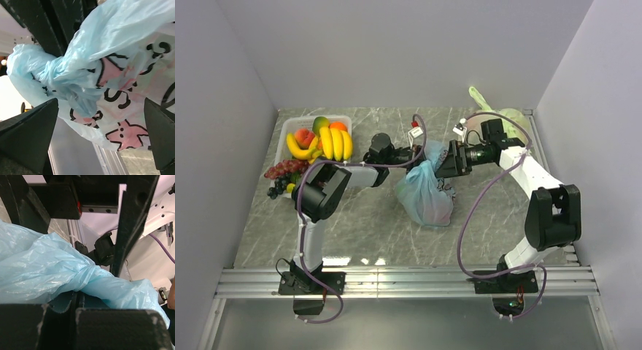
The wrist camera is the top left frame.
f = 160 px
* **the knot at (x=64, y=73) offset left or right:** 2.3 cm left
